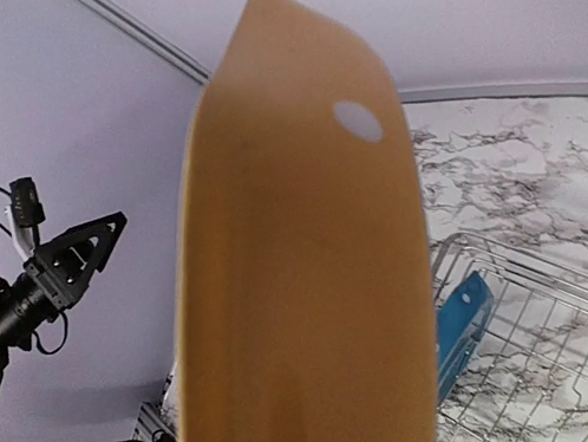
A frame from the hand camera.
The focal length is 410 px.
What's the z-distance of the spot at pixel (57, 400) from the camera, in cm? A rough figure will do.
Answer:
~69 cm
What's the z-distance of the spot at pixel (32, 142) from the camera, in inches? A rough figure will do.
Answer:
~25 in
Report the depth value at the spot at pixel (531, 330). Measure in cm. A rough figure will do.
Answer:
~39 cm
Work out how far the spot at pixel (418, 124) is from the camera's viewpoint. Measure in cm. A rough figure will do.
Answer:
~61 cm
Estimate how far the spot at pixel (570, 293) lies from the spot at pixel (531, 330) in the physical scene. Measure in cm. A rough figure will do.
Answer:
~6 cm
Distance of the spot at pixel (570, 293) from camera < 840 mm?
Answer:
yes
